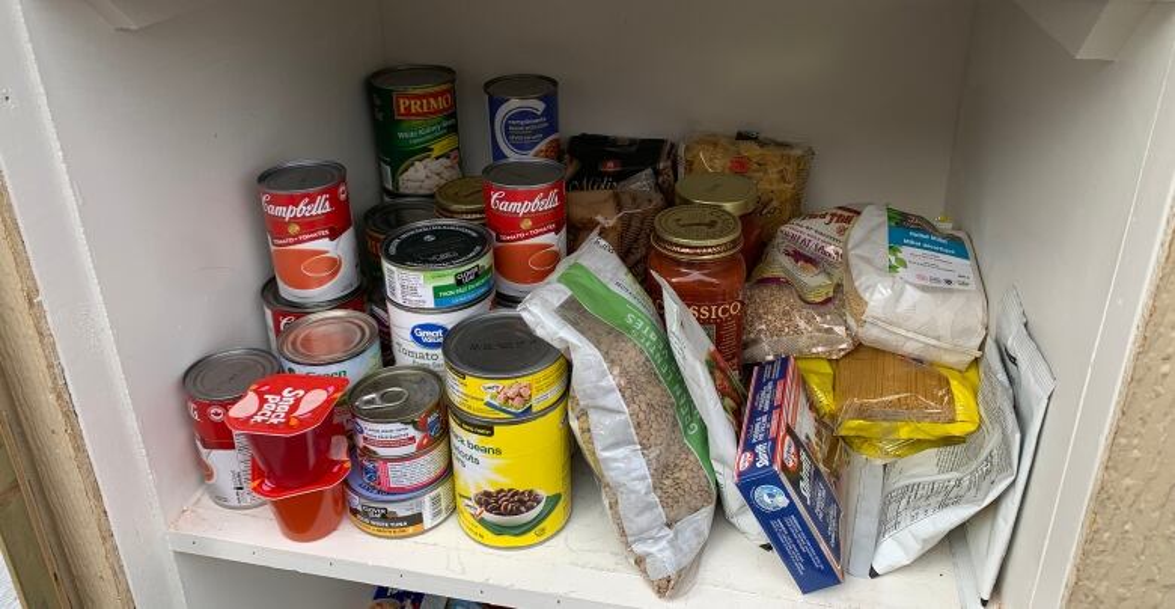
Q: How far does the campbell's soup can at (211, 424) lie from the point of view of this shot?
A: 37.0 inches
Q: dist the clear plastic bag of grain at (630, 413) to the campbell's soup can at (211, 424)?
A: 11.6 inches
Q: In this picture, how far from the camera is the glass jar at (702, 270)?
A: 38.0 inches
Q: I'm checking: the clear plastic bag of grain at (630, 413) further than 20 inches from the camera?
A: yes
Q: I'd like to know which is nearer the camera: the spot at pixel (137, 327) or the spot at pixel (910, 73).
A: the spot at pixel (137, 327)
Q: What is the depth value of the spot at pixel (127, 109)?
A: 34.3 inches
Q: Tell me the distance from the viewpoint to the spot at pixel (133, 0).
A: 33.0 inches
